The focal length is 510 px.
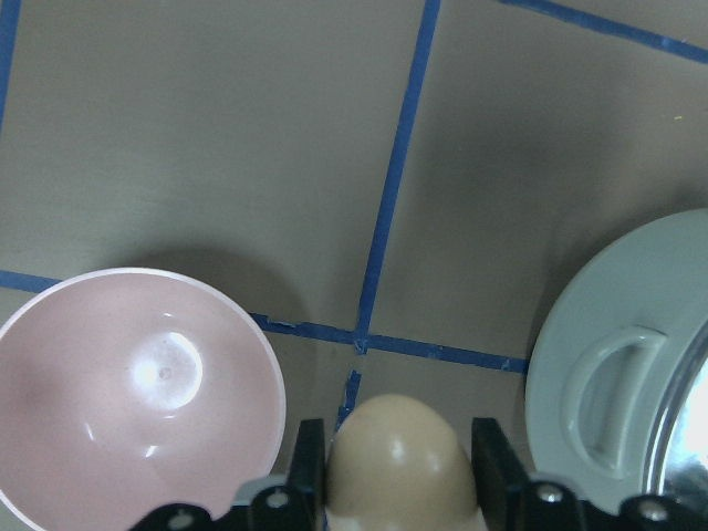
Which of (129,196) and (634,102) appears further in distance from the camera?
(634,102)

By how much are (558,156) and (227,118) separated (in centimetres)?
22.8

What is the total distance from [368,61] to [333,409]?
233 mm

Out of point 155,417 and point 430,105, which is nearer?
point 155,417

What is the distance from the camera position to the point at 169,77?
0.31m

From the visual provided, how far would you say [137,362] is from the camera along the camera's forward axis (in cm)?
31.5

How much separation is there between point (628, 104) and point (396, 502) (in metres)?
0.35

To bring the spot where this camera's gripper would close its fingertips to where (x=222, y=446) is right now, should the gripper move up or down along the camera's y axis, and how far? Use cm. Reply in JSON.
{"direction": "down", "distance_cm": 5.0}

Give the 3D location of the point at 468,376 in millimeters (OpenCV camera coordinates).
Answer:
(78, 80, 365)

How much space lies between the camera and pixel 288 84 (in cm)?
32.4

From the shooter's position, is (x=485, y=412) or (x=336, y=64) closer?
(x=336, y=64)

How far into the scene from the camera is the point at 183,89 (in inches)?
12.31

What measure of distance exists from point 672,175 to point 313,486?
376 mm

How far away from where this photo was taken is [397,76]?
1.103 feet

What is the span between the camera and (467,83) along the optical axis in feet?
1.13

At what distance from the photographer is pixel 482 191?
355 millimetres

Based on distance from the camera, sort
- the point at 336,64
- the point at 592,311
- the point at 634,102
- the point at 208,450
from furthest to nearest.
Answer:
1. the point at 634,102
2. the point at 336,64
3. the point at 208,450
4. the point at 592,311

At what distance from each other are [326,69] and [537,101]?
14.8cm

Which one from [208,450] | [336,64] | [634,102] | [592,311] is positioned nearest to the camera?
[592,311]

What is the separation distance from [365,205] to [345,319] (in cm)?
7.8

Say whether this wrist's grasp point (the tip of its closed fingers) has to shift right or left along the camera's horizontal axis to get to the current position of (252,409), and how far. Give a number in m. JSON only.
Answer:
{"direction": "left", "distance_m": 0.075}

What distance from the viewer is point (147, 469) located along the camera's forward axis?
0.31m

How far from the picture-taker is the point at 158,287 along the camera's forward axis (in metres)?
0.28

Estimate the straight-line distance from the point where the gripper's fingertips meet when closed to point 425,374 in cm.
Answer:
20.3

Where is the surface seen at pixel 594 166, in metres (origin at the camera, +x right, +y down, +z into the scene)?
(0.170, -0.071, 0.369)

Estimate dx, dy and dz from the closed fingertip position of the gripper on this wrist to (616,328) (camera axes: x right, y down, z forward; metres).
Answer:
(0.117, -0.027, 0.095)

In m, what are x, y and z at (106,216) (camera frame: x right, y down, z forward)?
(-0.154, -0.029, 0.312)
